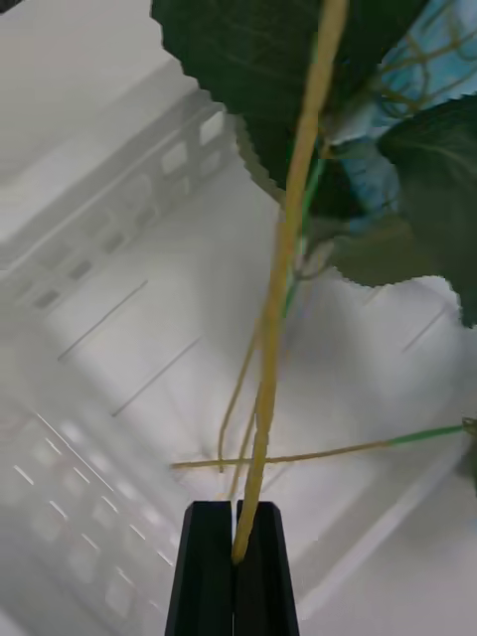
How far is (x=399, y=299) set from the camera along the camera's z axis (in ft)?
0.938

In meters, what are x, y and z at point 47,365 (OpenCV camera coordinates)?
(-0.121, 0.030, 0.249)

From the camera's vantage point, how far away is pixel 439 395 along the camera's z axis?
0.291m

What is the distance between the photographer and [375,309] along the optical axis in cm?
28.3

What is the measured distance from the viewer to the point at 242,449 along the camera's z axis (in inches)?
10.59

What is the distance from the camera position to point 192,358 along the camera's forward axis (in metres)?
0.265

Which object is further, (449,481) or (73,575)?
(449,481)

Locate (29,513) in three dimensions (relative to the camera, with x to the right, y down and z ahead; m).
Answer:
(-0.099, 0.094, 0.185)

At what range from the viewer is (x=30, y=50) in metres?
0.252

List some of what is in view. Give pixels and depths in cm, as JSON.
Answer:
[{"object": "tray floor", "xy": [120, 297], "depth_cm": 25.7}]

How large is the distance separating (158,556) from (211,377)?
119 mm

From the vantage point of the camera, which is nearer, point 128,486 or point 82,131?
point 82,131

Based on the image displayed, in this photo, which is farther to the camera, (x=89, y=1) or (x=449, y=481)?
(x=449, y=481)

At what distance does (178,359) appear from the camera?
263 millimetres

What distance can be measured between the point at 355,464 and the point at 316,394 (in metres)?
0.060

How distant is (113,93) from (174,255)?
11.6 cm

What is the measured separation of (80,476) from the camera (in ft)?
0.819

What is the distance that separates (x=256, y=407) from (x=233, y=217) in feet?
0.423
